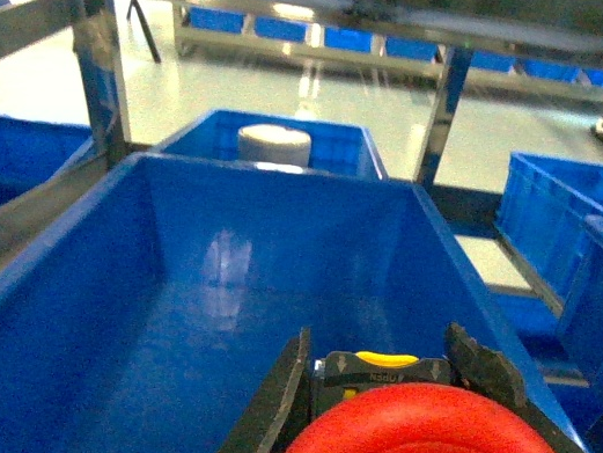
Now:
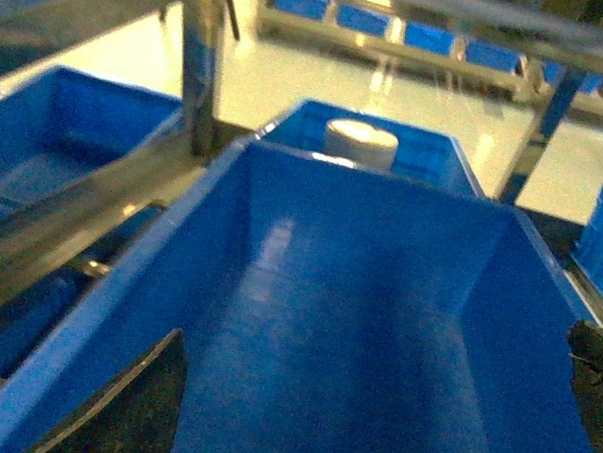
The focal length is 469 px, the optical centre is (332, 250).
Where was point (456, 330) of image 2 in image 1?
[379, 310]
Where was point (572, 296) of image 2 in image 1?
[459, 255]
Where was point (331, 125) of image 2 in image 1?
[242, 132]
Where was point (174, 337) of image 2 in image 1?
on the gripper
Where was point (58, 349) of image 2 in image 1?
out of view
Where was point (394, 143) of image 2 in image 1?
[306, 140]
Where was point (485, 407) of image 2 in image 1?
hidden
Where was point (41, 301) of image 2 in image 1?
out of view
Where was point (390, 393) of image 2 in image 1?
hidden
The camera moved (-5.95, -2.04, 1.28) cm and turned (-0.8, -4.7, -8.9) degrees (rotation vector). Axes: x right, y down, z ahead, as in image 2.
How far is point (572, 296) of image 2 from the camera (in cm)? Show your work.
In image 1: (459, 255)
Lens distortion: small
Without the rotation = (459, 255) rotated by (0.8, 4.7, 8.9) degrees = (499, 272)
Shift in x = 499 - 572 = -73 px
Pixels from centre = 499 - 332 = 167 px
Depth = (focal length × move right - pixels from centre × move ahead) / shift = (469 × (-5.95) - 167 × 1.28) / (-73) = (-2790.55 - 213.76) / (-73) = -3004.31 / (-73) = 41.2 cm
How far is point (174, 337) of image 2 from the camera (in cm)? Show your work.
In image 1: it moves with the camera, so can't triangulate
Depth by eye ≈ 9.4 cm
